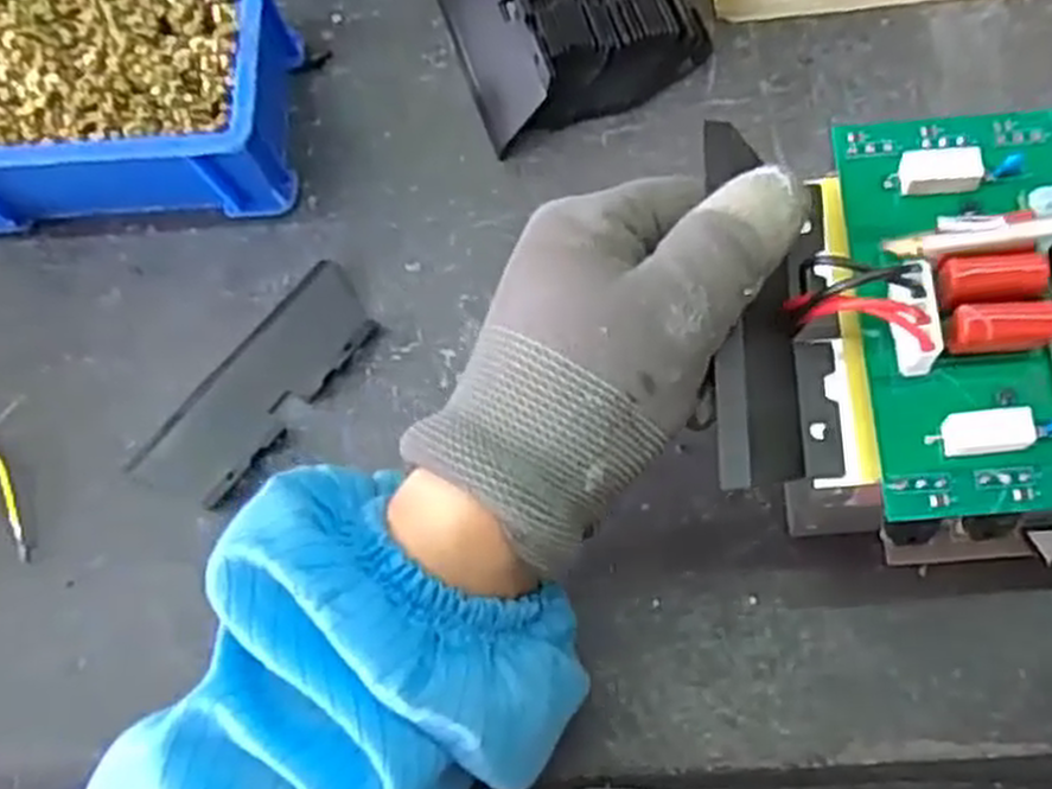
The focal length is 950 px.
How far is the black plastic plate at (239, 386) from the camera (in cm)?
37.8
